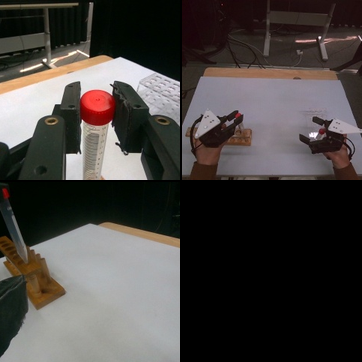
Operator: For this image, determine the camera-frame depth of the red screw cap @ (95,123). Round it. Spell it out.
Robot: nine centimetres
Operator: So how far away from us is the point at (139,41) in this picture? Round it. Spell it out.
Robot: one hundred twenty-eight centimetres
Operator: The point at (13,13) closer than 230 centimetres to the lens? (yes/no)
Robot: yes
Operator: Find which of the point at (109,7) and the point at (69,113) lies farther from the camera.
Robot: the point at (109,7)
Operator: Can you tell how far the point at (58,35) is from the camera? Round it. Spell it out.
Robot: two hundred forty centimetres
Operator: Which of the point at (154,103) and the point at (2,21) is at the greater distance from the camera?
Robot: the point at (2,21)
